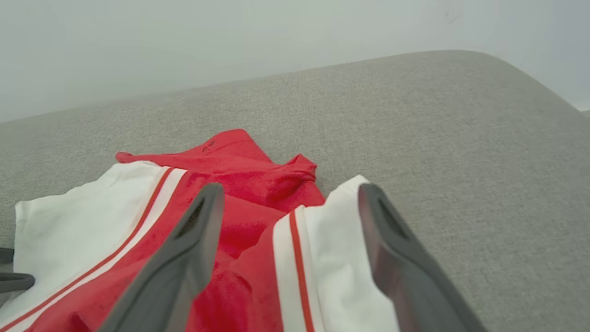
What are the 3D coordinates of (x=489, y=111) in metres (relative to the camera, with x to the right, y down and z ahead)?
(0.187, -0.053, 0.328)

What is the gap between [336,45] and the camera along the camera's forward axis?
0.608 metres

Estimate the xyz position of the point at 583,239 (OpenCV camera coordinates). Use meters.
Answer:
(0.187, 0.048, 0.215)

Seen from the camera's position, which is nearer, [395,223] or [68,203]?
[395,223]

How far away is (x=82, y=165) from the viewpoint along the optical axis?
0.315 m

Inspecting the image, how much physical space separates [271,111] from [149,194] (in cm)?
16.2

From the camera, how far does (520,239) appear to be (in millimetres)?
217

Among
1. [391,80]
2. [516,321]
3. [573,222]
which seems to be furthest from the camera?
[391,80]

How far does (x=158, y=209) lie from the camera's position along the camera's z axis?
230 mm

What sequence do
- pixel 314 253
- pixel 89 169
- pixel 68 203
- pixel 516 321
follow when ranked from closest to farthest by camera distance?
pixel 314 253
pixel 516 321
pixel 68 203
pixel 89 169

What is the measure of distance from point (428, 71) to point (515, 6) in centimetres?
34.9

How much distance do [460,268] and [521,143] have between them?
14.8cm

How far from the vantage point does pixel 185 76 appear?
2.002ft

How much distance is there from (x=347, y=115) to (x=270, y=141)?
0.082m

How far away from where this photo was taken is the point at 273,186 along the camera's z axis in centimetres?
23.2

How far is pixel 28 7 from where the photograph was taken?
0.509 meters

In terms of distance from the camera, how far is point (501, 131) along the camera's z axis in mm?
301

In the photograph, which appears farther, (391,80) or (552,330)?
(391,80)

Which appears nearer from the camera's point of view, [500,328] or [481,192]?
[500,328]

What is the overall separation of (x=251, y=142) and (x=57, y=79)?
504 millimetres

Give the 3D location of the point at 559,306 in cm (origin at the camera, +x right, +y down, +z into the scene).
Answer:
(14.8, 7.9, 18.5)

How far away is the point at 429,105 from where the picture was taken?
1.112ft

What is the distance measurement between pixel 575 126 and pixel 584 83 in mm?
565
